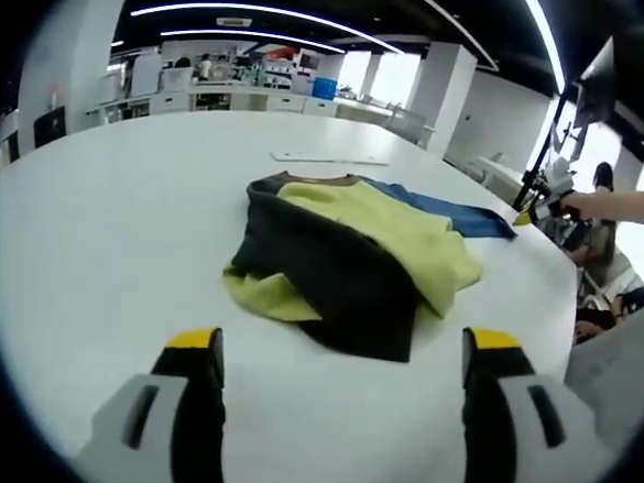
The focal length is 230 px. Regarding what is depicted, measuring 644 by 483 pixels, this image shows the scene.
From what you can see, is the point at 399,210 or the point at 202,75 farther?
the point at 202,75

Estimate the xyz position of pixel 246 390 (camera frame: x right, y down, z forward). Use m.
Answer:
(-0.052, 0.097, 0.125)

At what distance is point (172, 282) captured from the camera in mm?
173

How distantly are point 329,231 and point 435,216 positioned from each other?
21.9 cm

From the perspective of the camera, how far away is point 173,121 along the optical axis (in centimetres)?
56.6

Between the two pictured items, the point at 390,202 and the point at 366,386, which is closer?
the point at 366,386

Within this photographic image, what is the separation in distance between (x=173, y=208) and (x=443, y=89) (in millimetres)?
4712

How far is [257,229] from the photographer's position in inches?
8.92

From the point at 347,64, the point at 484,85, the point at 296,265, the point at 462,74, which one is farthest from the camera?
the point at 347,64

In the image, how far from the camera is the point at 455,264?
0.819ft

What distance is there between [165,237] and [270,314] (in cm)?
14.7

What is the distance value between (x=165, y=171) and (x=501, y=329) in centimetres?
53.3

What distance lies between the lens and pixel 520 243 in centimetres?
39.1

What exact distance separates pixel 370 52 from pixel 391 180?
7200mm

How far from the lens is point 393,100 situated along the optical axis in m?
4.95

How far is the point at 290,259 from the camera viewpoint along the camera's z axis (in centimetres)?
18.2

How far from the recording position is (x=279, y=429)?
10.8 cm

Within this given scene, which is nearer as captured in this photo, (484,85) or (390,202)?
(390,202)

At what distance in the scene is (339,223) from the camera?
182 millimetres

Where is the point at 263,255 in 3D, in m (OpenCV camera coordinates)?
(-0.049, 0.012, 0.191)

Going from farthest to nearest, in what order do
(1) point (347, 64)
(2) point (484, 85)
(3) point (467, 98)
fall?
(1) point (347, 64) → (3) point (467, 98) → (2) point (484, 85)

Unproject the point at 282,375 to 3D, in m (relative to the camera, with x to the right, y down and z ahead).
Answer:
(-0.029, 0.091, 0.138)
